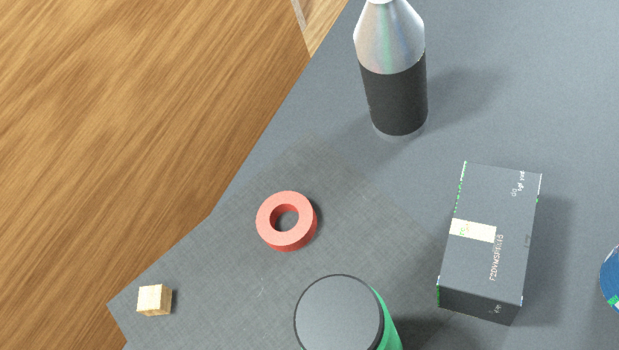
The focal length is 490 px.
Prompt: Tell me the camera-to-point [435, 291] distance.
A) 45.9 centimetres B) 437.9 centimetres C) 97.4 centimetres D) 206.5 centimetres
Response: A

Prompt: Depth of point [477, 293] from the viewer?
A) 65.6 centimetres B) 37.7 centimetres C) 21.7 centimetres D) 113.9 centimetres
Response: B

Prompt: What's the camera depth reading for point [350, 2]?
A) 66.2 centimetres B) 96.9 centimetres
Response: A

